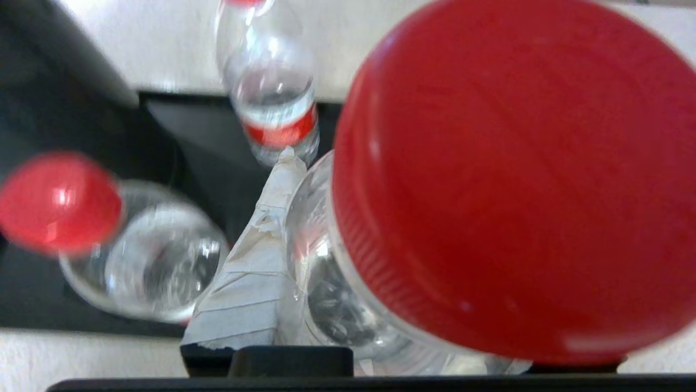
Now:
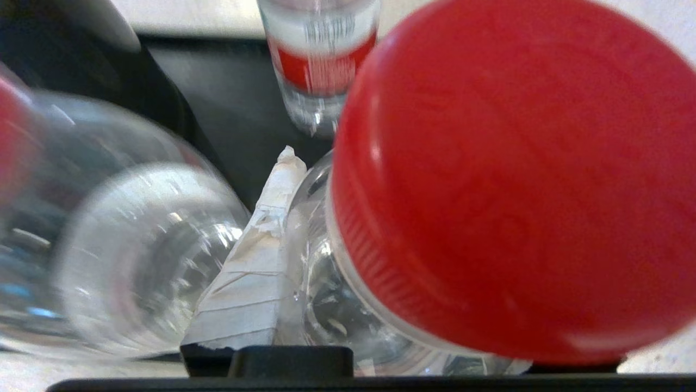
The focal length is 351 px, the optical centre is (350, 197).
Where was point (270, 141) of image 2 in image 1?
[245, 178]
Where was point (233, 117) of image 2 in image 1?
[216, 159]
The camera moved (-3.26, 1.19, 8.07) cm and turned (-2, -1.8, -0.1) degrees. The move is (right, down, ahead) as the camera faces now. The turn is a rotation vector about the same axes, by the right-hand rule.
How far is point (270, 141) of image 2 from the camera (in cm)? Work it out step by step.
Match in image 1: (245, 178)
Lens distortion: small
With the camera's turn undone = (245, 178) rotated by (2, 1.8, 0.1) degrees = (257, 166)
Disparity in y = 166 − 141 = 25 px
Pixels from centre = 166 − 197 = -31 px
Depth = (focal length × move down − pixels from centre × move ahead) ÷ disparity = (351 × 1.19 − (-31) × 8.07) ÷ 25 = (417.69 − (-250.17)) ÷ 25 = 667.86 ÷ 25 = 26.7 cm
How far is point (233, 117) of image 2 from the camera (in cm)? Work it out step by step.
Match in image 1: (216, 159)
Lens distortion: small
With the camera's turn undone = (216, 159) rotated by (2, 1.8, 0.1) degrees = (228, 147)
Disparity in y = 147 − 117 = 30 px
Pixels from centre = 147 − 197 = -50 px
Depth = (focal length × move down − pixels from centre × move ahead) ÷ disparity = (351 × 1.19 − (-50) × 8.07) ÷ 30 = (417.69 − (-403.5)) ÷ 30 = 821.19 ÷ 30 = 27.4 cm
